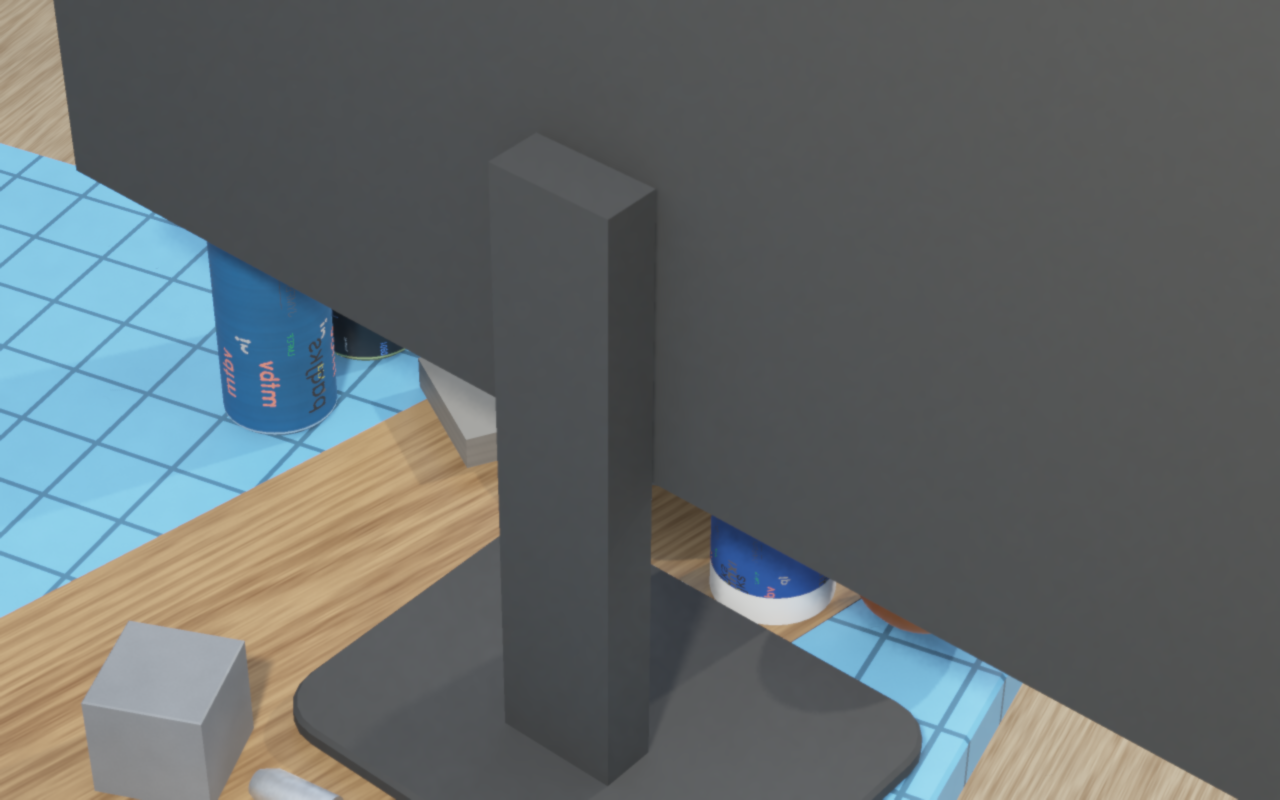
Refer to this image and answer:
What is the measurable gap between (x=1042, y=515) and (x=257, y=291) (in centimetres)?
45.9

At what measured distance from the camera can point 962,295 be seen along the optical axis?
0.908 metres

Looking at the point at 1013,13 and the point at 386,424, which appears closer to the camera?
the point at 1013,13

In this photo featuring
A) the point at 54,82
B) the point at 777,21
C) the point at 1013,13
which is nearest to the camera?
the point at 1013,13

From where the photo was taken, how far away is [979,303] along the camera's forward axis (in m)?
0.905

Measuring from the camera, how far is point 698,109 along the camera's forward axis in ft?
3.113

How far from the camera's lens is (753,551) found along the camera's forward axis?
3.928 ft

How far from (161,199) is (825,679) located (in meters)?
0.341

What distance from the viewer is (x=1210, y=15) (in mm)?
793

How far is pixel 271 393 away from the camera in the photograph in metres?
1.301

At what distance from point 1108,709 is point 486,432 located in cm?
42.0

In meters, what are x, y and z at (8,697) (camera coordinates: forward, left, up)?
(1.181, 0.261, -0.123)

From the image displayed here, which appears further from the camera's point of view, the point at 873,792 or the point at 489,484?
the point at 489,484

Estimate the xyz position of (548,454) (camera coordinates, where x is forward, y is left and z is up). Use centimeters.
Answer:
(105.1, 3.4, -2.0)

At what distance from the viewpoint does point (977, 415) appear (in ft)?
3.050

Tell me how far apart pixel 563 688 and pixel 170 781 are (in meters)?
0.159

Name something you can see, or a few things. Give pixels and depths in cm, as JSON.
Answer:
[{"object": "block", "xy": [168, 714], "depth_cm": 110.4}]

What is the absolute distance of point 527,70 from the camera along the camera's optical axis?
99.7 centimetres
